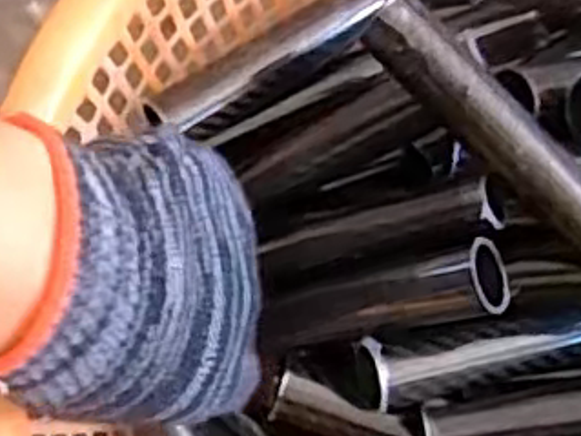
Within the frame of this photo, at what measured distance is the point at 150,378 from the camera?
0.997ft

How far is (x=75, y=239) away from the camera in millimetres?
269

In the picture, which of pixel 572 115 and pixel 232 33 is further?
pixel 232 33

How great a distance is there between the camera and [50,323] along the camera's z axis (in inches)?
10.48

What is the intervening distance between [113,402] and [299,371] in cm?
10.6

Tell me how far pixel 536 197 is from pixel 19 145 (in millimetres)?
170

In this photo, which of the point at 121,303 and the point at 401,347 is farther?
the point at 401,347

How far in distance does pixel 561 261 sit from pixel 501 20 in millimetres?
110

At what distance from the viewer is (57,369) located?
10.89 inches

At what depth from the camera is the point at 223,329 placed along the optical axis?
32.3cm

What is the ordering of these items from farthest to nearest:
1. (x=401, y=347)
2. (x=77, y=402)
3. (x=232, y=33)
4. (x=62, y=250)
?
1. (x=232, y=33)
2. (x=401, y=347)
3. (x=77, y=402)
4. (x=62, y=250)

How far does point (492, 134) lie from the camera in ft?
1.167

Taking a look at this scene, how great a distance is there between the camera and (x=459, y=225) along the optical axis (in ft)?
1.206

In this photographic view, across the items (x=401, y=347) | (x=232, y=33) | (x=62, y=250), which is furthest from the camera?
(x=232, y=33)

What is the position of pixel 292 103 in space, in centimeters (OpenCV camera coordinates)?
(0.1, -4.4, 42.5)

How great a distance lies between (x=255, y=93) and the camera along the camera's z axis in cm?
41.0

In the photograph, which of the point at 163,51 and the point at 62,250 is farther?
the point at 163,51

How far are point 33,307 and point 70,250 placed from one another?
0.053ft

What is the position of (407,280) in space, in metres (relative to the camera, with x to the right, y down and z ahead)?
(0.039, 0.021, 0.365)

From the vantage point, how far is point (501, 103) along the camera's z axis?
1.161ft

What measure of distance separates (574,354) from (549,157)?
0.258 ft

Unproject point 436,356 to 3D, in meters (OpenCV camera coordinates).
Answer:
(0.050, 0.047, 0.376)

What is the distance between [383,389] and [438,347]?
0.024 metres
